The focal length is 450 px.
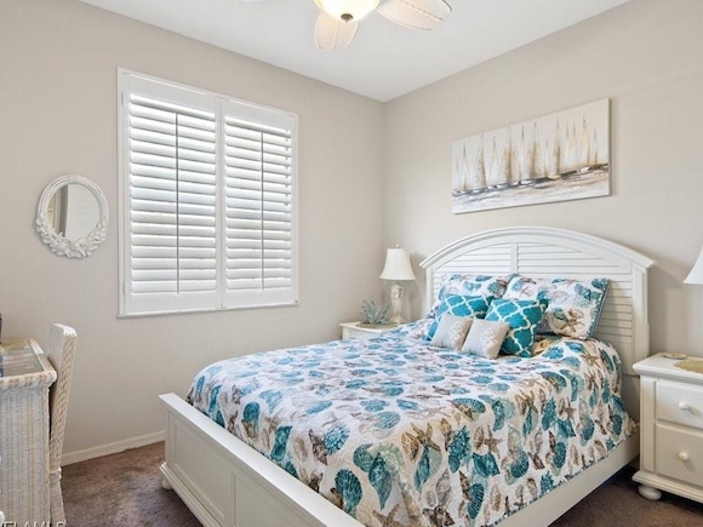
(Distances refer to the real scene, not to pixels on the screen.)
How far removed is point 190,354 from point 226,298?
18.4 inches

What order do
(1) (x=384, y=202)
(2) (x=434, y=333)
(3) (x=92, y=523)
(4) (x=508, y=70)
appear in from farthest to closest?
(1) (x=384, y=202), (4) (x=508, y=70), (2) (x=434, y=333), (3) (x=92, y=523)

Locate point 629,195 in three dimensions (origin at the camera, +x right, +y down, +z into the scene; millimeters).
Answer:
(1737, -424, 2769)

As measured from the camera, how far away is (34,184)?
268 centimetres

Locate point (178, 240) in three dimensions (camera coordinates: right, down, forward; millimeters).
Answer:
(-1214, -163, 3199)

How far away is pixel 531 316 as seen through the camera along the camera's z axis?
8.43ft

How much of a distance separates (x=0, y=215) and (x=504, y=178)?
3281 mm

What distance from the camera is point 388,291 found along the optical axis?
4.48 m

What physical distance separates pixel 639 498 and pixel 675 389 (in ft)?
1.99

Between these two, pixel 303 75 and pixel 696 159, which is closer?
pixel 696 159

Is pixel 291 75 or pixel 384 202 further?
pixel 384 202

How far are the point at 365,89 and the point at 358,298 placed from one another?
1.96 meters

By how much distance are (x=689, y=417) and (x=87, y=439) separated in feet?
11.1

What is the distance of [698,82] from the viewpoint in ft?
8.16

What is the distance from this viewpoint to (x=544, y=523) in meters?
1.87

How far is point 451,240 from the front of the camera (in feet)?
12.7

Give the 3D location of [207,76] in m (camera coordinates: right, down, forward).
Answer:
(-1.06, -1.38, 3.34)

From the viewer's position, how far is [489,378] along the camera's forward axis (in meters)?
2.06

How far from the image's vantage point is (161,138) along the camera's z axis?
10.2 feet

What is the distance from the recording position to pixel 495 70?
3.49 meters

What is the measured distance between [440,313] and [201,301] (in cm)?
172

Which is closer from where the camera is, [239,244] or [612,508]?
[612,508]

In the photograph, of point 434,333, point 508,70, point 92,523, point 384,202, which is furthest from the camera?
point 384,202
